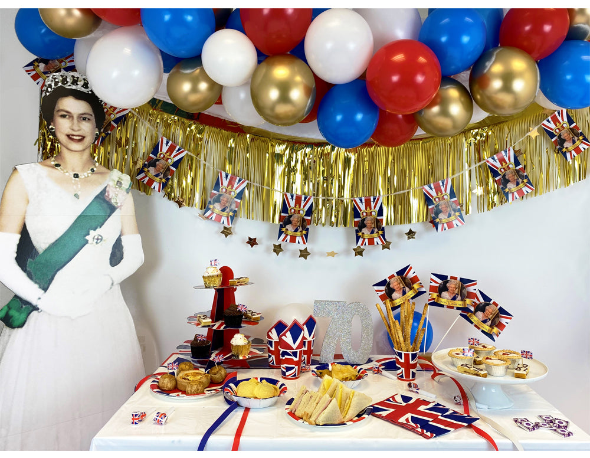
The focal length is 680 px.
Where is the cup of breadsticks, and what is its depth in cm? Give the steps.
Pixel: (405, 337)
Edge pixels: (401, 304), (410, 381)
Size in pixels = sqrt((410 - 401)^2 + (381 - 304)^2) = 78 px
Physical size: about 26.9 cm
Distance from the camera = focal length * physical size / size in pixels = 680 * 26.9 / 78 = 234.5 cm
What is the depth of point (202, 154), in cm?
272.6
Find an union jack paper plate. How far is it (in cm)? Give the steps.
Pixel: (328, 427)
Edge pixels: (287, 415), (368, 417)
Size in pixels = sqrt((368 - 287)^2 + (417 - 415)^2) = 81 px
Physical size: about 23.5 cm
Distance from the camera = focal length * physical size / size in pixels = 680 * 23.5 / 81 = 197.3 cm
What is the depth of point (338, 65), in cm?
187.6
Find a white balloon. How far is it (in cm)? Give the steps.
Pixel: (125, 67)
Edge pixels: (124, 27), (125, 107)
Size in pixels = sqrt((125 - 124)^2 + (107 - 27)^2) = 80 px
Physical size: about 23.6 cm
Distance from the camera = focal length * physical size / size in pixels = 680 * 23.6 / 80 = 200.6 cm
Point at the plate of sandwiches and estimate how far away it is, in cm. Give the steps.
Pixel: (328, 405)
Edge pixels: (285, 407), (371, 403)
Size in pixels = sqrt((371 - 285)^2 + (407 - 403)^2) = 86 px
Physical size: about 25.2 cm
Distance from the camera = focal length * physical size / size in pixels = 680 * 25.2 / 86 = 199.3 cm
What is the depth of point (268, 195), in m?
2.730
